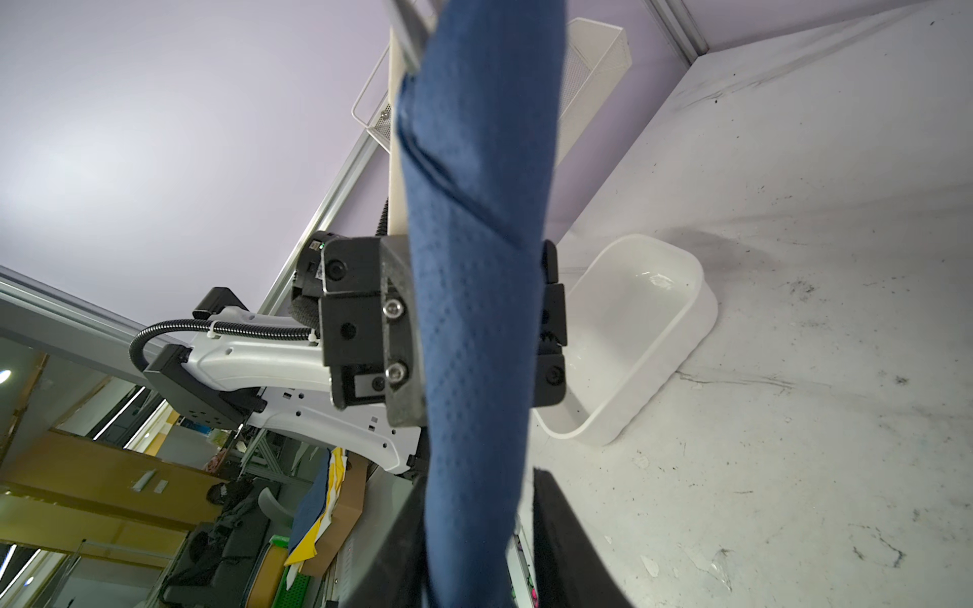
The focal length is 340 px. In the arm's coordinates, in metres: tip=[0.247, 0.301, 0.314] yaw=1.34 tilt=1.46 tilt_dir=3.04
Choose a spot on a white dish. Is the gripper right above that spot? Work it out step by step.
White dish: at (640, 298)
Spot straight below the gripper: below the image
Gap right in the image ~ 0.009 m
Gap up in the image ~ 0.314 m
Image right, in the arm's axes = (cos(yaw), sin(yaw)) = (cos(1.34), sin(1.34)) = (0.229, 0.973)
Image up, in the arm's axes = (-sin(yaw), cos(yaw)) = (-0.973, 0.229)
Move = gap right * image right + gap up * image up = 0.009 * (0.229, 0.973) + 0.314 * (-0.973, 0.229) = (-0.303, 0.081) m
Target = tip + move = (0.247, 0.301) + (-0.303, 0.081) = (-0.056, 0.382) m
Distance to move = sqrt((-0.303)**2 + 0.081**2) = 0.314 m
Lined up (within 0.02 m)? 0.314 >= 0.02, so no
